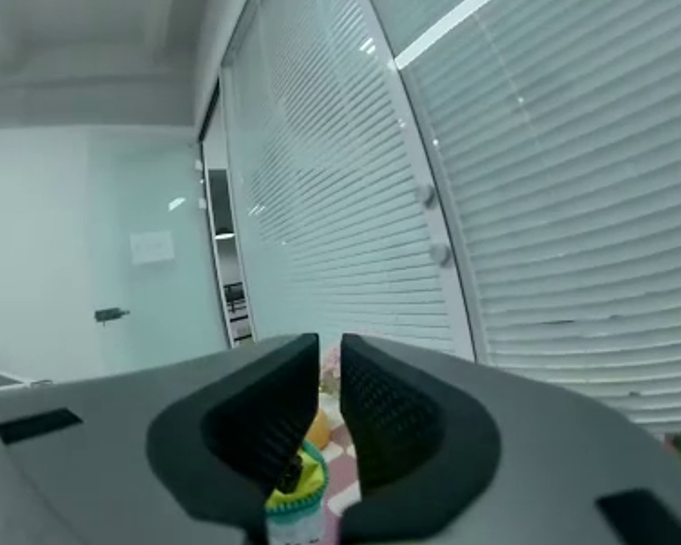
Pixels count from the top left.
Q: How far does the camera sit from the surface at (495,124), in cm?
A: 32.2
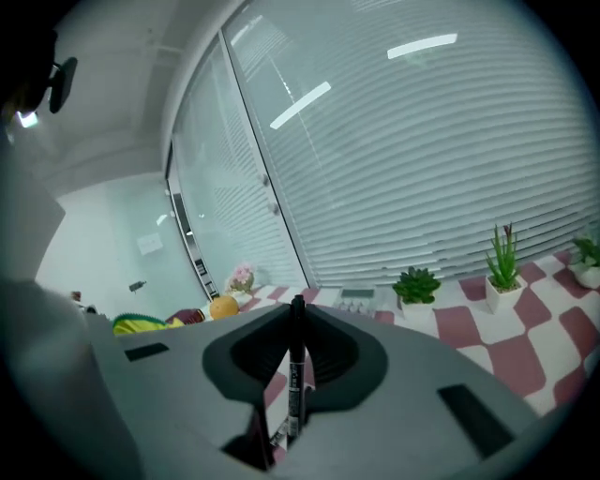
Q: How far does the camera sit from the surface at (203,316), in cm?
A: 43.2
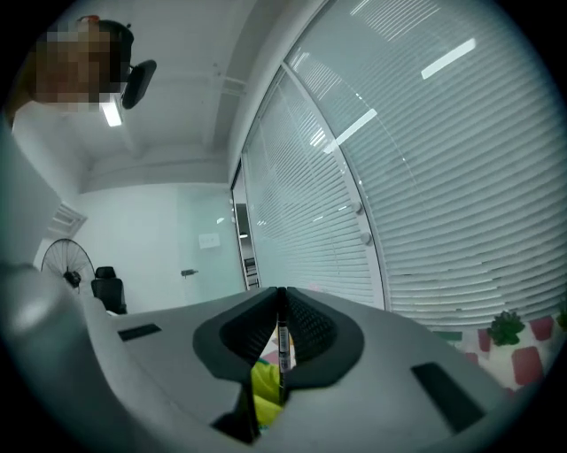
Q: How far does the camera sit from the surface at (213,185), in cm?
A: 211.1
